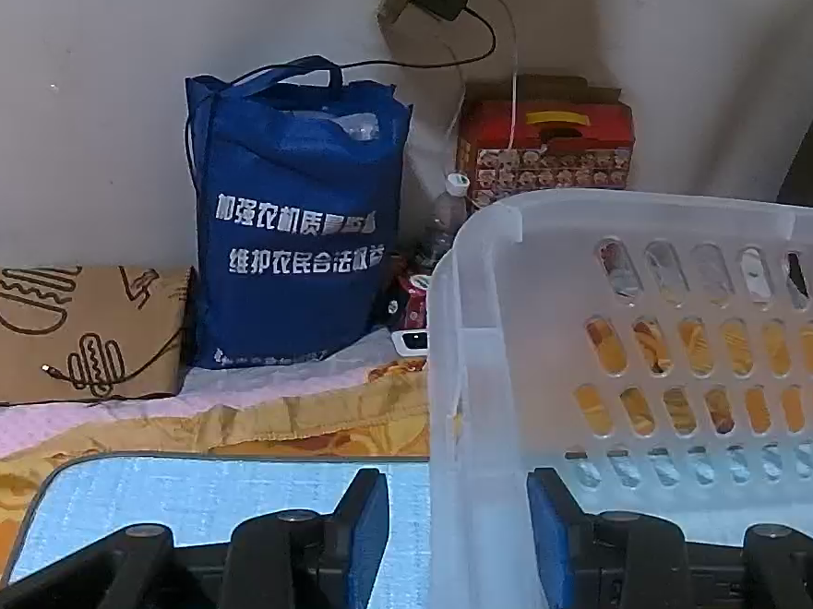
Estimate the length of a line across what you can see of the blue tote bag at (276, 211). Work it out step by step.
True size ≈ 24.5 cm
Opposite edges: (196, 215), (400, 206)
Size in pixels = √((400 - 196)² + (215 - 206)²) = 204 px
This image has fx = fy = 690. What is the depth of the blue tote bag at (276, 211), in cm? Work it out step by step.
Depth = focal length × true size / size in pixels = 690 × 24.5 / 204 = 82.9 cm
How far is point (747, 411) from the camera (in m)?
0.23
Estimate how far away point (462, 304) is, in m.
0.16
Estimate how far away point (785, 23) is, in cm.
101.4
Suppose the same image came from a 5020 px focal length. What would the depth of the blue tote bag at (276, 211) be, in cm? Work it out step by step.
Depth = focal length × true size / size in pixels = 5020 × 24.5 / 204 = 602.9 cm
